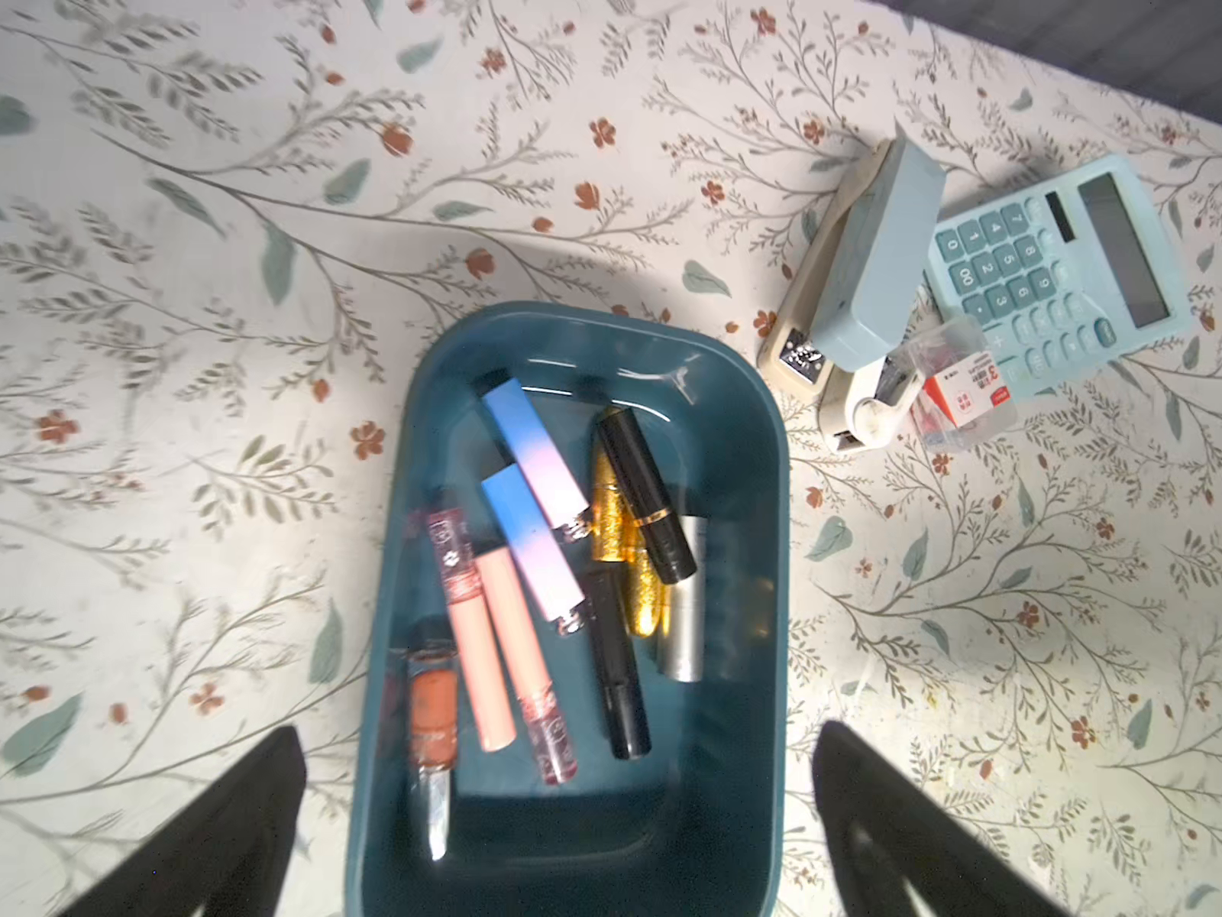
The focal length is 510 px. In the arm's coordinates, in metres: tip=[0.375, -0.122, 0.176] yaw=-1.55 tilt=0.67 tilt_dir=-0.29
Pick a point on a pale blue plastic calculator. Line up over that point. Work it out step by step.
Pale blue plastic calculator: at (1055, 262)
Going straight down, the gripper lands at: (478, 630)
Gap right in the picture ≈ 0.370 m
Gap up in the picture ≈ 0.207 m
Picture right, in the arm's axes = (cos(yaw), sin(yaw)) = (cos(-1.55), sin(-1.55)) = (0.021, -1.000)
Picture up, in the arm's axes = (-sin(yaw), cos(yaw)) = (1.000, 0.021)
Move = gap right × picture right + gap up × picture up = 0.370 × (0.021, -1.000) + 0.207 × (1.000, 0.021) = (0.215, -0.366) m
Target = tip + move = (0.375, -0.122) + (0.215, -0.366) = (0.590, -0.488) m
Length of the move = √(0.215² + (-0.366)²) = 0.424 m
Lined up before moving (within 0.02 m)? 0.424 ≥ 0.02, so no
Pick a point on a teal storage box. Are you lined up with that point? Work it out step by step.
Teal storage box: at (658, 835)
Going straight down, the gripper lands at: (478, 630)
Gap right in the picture ≈ 0.094 m
Gap up in the picture ≈ -0.099 m
Picture right, in the arm's axes = (cos(yaw), sin(yaw)) = (cos(-1.55), sin(-1.55)) = (0.021, -1.000)
Picture up, in the arm's axes = (-sin(yaw), cos(yaw)) = (1.000, 0.021)
Move = gap right × picture right + gap up × picture up = 0.094 × (0.021, -1.000) + (-0.099) × (1.000, 0.021) = (-0.097, -0.096) m
Target = tip + move = (0.375, -0.122) + (-0.097, -0.096) = (0.278, -0.218) m
Length of the move = √((-0.097)² + (-0.096)²) = 0.136 m
Lined up (within 0.02 m)? 0.136 ≥ 0.02, so no
